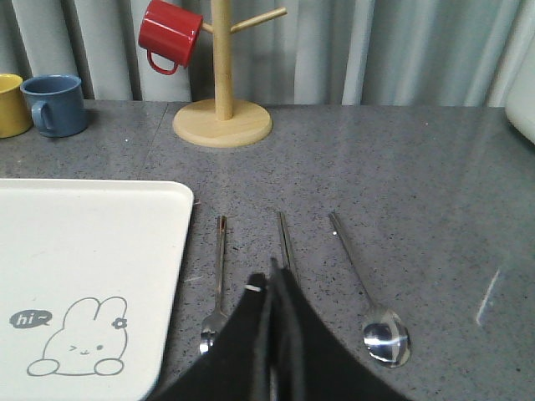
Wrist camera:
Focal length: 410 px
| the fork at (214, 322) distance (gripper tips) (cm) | 23.4 |
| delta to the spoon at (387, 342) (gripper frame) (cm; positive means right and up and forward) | (9.2, -15.5, 16.6) |
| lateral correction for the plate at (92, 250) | left |
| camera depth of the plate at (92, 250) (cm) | 39.5 |
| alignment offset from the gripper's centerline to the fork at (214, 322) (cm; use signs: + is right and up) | (-4.5, -14.6) |
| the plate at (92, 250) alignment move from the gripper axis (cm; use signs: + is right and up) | (-17.0, -12.1) |
